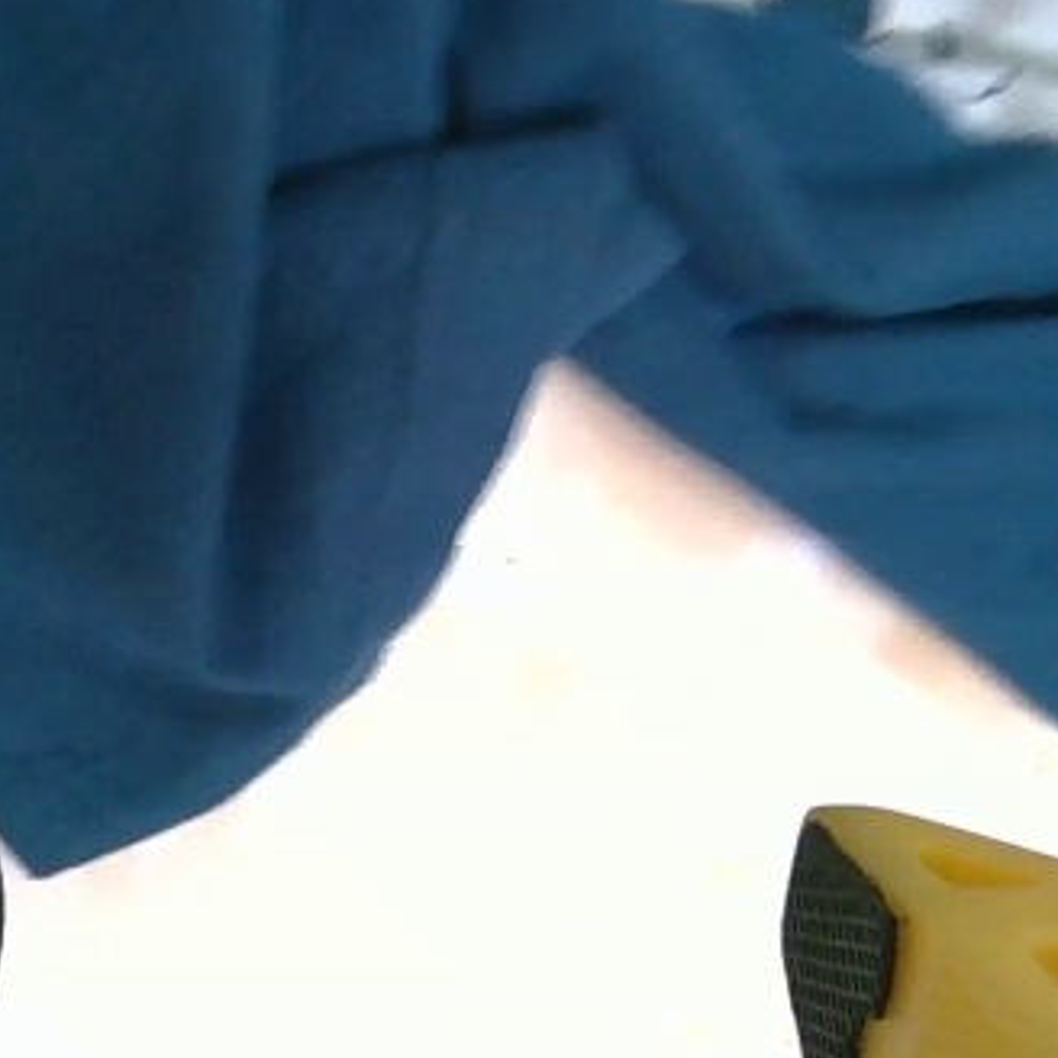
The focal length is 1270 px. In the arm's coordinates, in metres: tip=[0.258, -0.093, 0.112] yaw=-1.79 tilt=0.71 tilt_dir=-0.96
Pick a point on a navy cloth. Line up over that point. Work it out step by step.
Navy cloth: at (75, 85)
Spot straight below the gripper: (53, 679)
Offset right in the picture ≈ -0.005 m
Offset up in the picture ≈ 0.075 m
Picture right, in the arm's axes = (cos(yaw), sin(yaw)) = (cos(-1.79), sin(-1.79)) = (-0.217, -0.976)
Picture up, in the arm's axes = (-sin(yaw), cos(yaw)) = (0.976, -0.217)
Move = offset right × picture right + offset up × picture up = -0.005 × (-0.217, -0.976) + 0.075 × (0.976, -0.217) = (0.074, -0.011) m
New position = tip + move = (0.258, -0.093) + (0.074, -0.011) = (0.332, -0.104) m
Length of the move = √(0.074² + (-0.011)²) = 0.075 m
Lined up already (within 0.02 m)? 0.075 ≥ 0.02, so no
